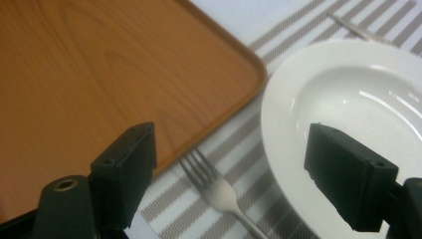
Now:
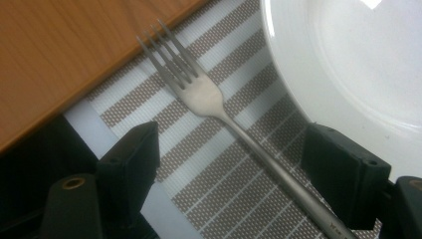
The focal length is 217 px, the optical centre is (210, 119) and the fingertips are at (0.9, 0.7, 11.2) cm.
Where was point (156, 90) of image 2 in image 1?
[185, 189]
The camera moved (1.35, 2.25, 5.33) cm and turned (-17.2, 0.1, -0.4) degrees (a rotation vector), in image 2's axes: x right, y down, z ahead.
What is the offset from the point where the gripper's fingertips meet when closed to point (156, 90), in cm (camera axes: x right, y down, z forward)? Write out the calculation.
Same point in image 1: (185, 189)
Lens distortion: small
Corrected for the turn = (185, 189) rotated by (17.2, -0.1, 0.4) degrees = (186, 121)
Parallax in y = 121 - 90 = 31 px
Pixels from centre = 121 - 119 = 2 px
Depth = (focal length × move down - pixels from centre × move ahead) / parallax = (217 × 2.25 - 2 × 5.33) / 31 = (488.25 - 10.66) / 31 = 477.59 / 31 = 15.4 cm
Right of the camera = (x - centre x) × depth / focal length = (156 - 210) × 15.4 / 217 = -3.8 cm
Down from the camera = (y - centre y) × depth / focal length = (90 - 119) × 15.4 / 217 = -2.1 cm
Offset = (right, down, depth) - fingertips = (-3.8, -2.1, 15.4) - (0.9, 0.7, 11.2) = (-4.7, -2.8, 4.2) cm
Between the fingers? no
